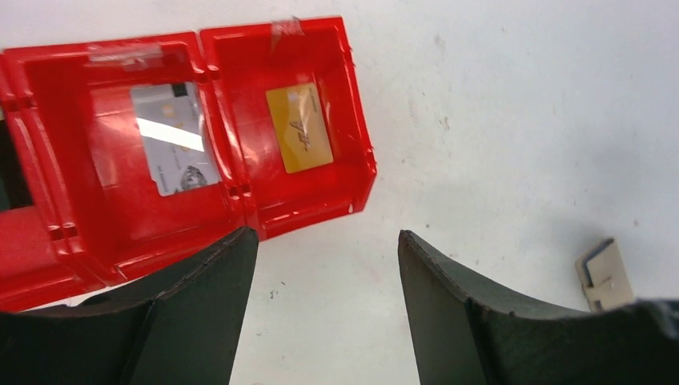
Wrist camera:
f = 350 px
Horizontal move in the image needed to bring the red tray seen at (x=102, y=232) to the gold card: right.
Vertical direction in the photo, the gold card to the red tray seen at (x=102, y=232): down.
